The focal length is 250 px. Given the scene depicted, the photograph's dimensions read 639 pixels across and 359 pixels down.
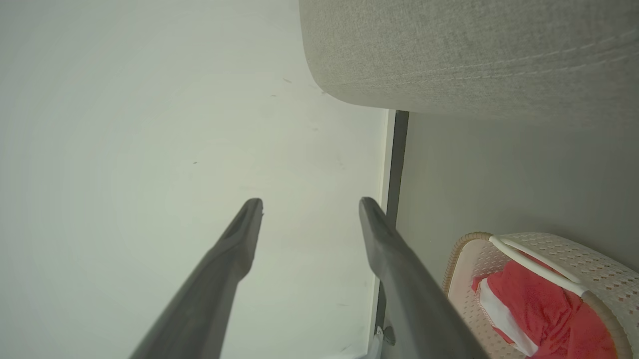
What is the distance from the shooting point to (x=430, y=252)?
68.0 cm

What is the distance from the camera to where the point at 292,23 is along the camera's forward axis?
0.527 m

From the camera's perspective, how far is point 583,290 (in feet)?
0.785

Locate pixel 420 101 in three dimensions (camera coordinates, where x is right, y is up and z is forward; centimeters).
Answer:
(9.4, 9.2, 22.6)

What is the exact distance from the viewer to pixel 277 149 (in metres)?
0.641

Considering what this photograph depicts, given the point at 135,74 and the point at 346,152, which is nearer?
the point at 135,74

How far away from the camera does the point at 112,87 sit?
1.638 feet

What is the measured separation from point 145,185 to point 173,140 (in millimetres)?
144

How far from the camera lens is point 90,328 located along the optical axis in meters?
0.728

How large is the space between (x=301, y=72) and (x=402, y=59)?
1.475 feet

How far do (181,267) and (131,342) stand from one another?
36.6cm

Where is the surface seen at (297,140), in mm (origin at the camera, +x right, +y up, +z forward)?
(-61, 156, 644)

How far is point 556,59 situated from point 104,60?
70.7 cm

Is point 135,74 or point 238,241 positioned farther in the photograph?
point 135,74

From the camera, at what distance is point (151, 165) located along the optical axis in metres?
0.585

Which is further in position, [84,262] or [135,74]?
[84,262]

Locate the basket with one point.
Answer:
[589, 269]

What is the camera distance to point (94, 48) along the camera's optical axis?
46.3 centimetres
